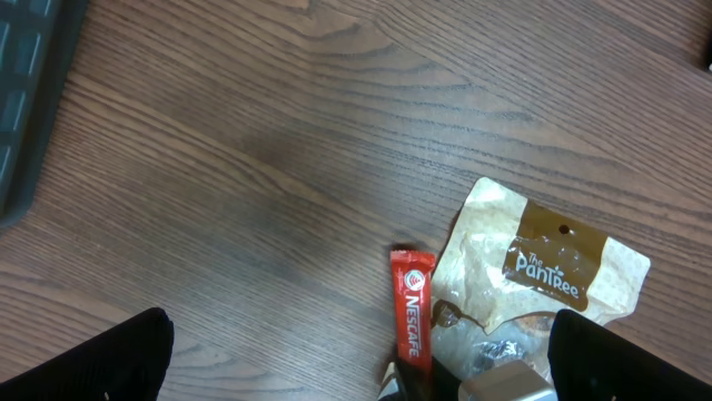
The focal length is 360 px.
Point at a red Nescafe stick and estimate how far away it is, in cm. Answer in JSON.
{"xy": [412, 263], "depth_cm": 27.9}
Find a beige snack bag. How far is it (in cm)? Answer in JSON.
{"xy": [527, 263], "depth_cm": 27.6}
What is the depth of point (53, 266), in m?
0.28
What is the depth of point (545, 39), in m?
0.27
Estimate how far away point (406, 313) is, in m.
0.28
